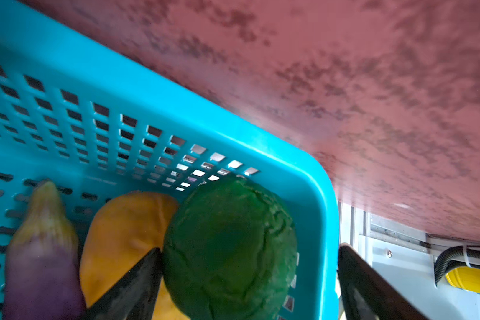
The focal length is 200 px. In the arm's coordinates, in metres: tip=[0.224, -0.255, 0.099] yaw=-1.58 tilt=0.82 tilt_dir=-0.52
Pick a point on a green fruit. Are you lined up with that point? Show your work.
Green fruit: pixel (231, 237)
Spot straight below the gripper: (246, 260)
Offset right in the image ~ -0.011 m
Offset up in the image ~ 0.012 m
Image right, in the arm's axes = (cos(yaw), sin(yaw)) = (cos(-1.58), sin(-1.58)) = (-0.009, -1.000)
Image up, in the arm's axes = (-sin(yaw), cos(yaw)) = (1.000, -0.009)
Move = offset right * image right + offset up * image up = -0.011 * (-0.009, -1.000) + 0.012 * (1.000, -0.009) = (0.012, 0.011) m
Goal = tip + move = (0.224, -0.255) + (0.012, 0.011) = (0.236, -0.244) m
Distance to move = sqrt(0.012**2 + 0.011**2) = 0.016 m
Lined up (within 0.02 m)? 0.016 < 0.02, so yes
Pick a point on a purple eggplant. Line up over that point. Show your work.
Purple eggplant: pixel (44, 300)
Spot straight below the gripper: (246, 260)
Offset right in the image ~ -0.085 m
Offset up in the image ~ -0.020 m
Image right, in the arm's axes = (cos(yaw), sin(yaw)) = (cos(-1.58), sin(-1.58)) = (-0.009, -1.000)
Image up, in the arm's axes = (-sin(yaw), cos(yaw)) = (1.000, -0.009)
Move = offset right * image right + offset up * image up = -0.085 * (-0.009, -1.000) + (-0.020) * (1.000, -0.009) = (-0.019, 0.085) m
Goal = tip + move = (0.224, -0.255) + (-0.019, 0.085) = (0.205, -0.170) m
Distance to move = sqrt((-0.019)**2 + 0.085**2) = 0.087 m
Lined up before moving (within 0.02 m)? 0.087 >= 0.02, so no
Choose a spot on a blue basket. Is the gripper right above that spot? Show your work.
Blue basket: pixel (75, 118)
Spot straight below the gripper: (246, 260)
Offset right in the image ~ -0.076 m
Offset up in the image ~ 0.060 m
Image right, in the arm's axes = (cos(yaw), sin(yaw)) = (cos(-1.58), sin(-1.58)) = (-0.009, -1.000)
Image up, in the arm's axes = (-sin(yaw), cos(yaw)) = (1.000, -0.009)
Move = offset right * image right + offset up * image up = -0.076 * (-0.009, -1.000) + 0.060 * (1.000, -0.009) = (0.061, 0.075) m
Goal = tip + move = (0.224, -0.255) + (0.061, 0.075) = (0.285, -0.180) m
Distance to move = sqrt(0.061**2 + 0.075**2) = 0.097 m
Lined up (within 0.02 m)? 0.097 >= 0.02, so no
